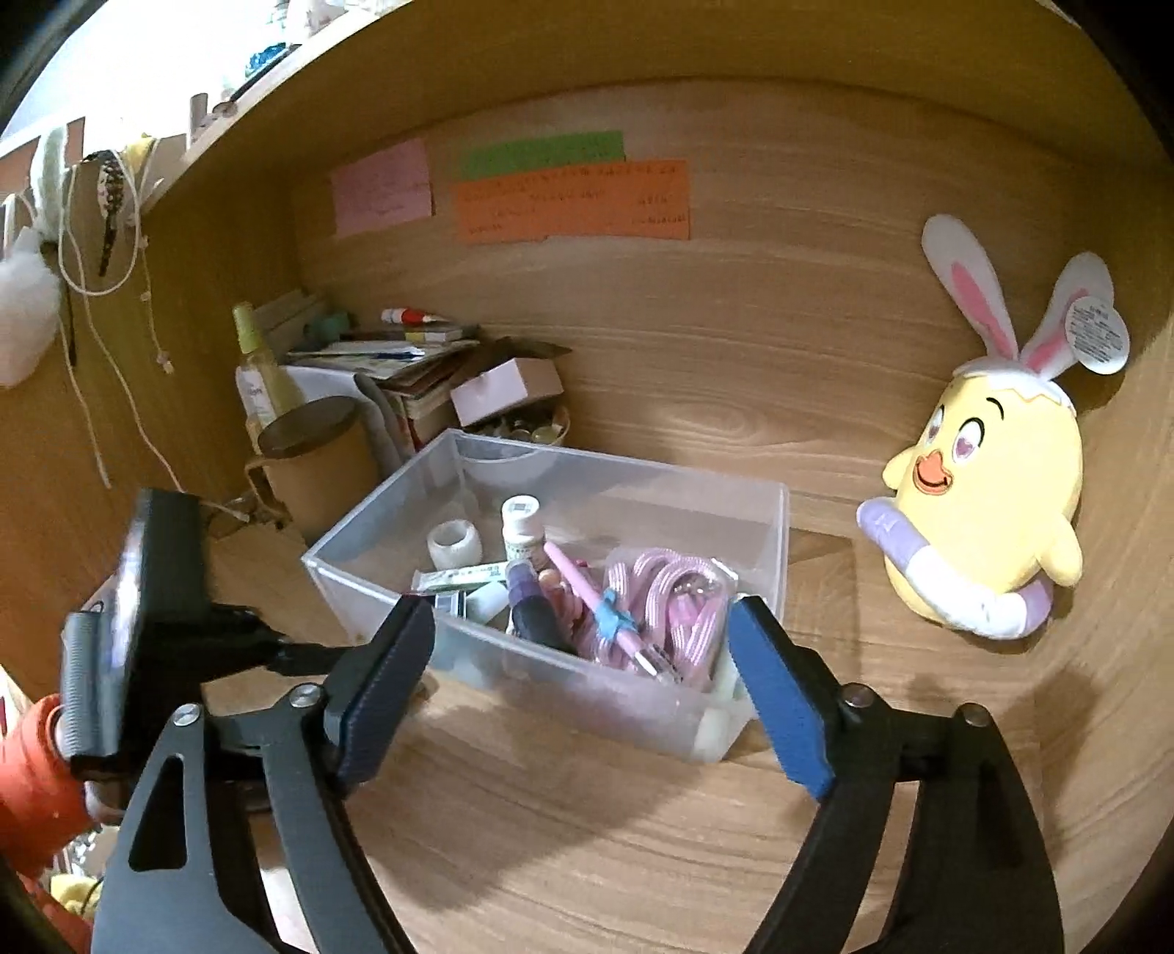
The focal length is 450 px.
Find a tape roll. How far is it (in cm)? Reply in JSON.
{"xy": [454, 544], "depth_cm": 33.1}
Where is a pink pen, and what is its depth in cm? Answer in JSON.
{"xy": [613, 624], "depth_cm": 22.7}
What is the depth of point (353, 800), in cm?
18.1
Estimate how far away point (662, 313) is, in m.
0.344
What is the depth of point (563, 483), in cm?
33.3
